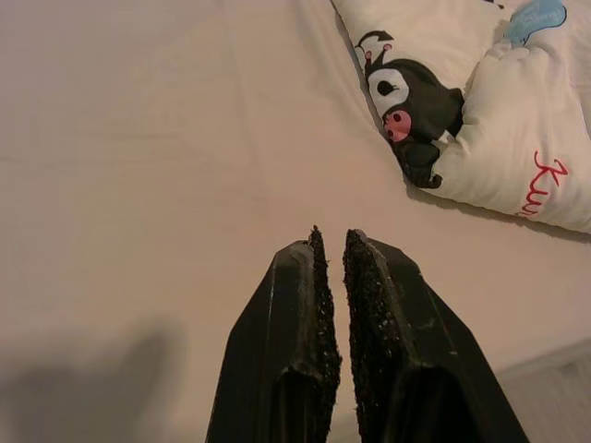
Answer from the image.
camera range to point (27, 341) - 0.258 m
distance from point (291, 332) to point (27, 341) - 0.281 m
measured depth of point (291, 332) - 0.063 m
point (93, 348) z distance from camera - 0.269 m
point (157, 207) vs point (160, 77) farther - point (160, 77)
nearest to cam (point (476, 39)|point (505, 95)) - point (505, 95)
